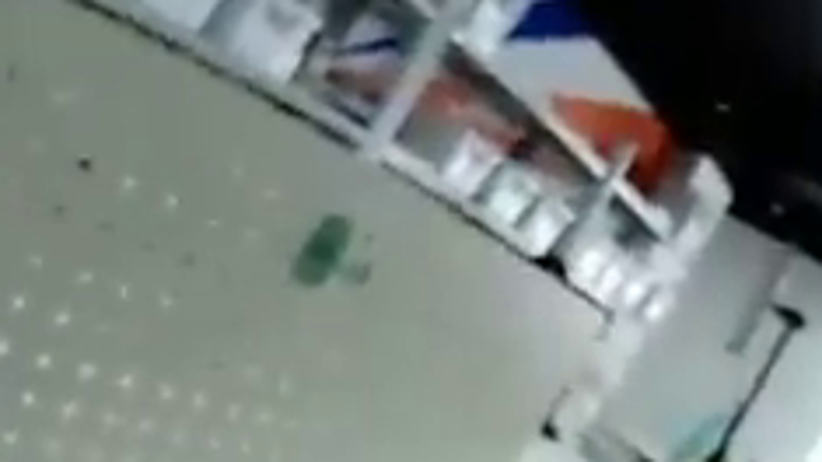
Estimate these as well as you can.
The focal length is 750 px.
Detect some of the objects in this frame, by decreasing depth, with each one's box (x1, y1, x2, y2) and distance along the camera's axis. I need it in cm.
1. white storage bin: [563, 234, 619, 298]; 421.3 cm
2. white storage bin: [518, 192, 577, 256]; 343.7 cm
3. white storage bin: [479, 161, 542, 231]; 324.6 cm
4. white storage bin: [441, 133, 504, 196]; 314.9 cm
5. green plastic hook: [290, 214, 357, 287]; 42.8 cm

